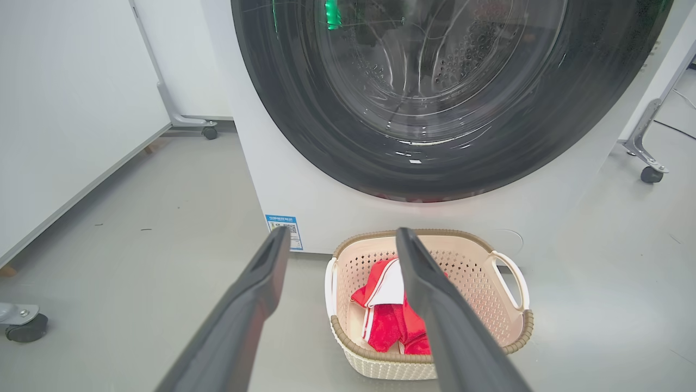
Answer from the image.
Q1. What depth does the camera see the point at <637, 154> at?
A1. Around 895 mm.

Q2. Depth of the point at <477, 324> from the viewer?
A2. Around 64 mm.

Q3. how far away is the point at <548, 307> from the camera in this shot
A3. Around 523 mm.

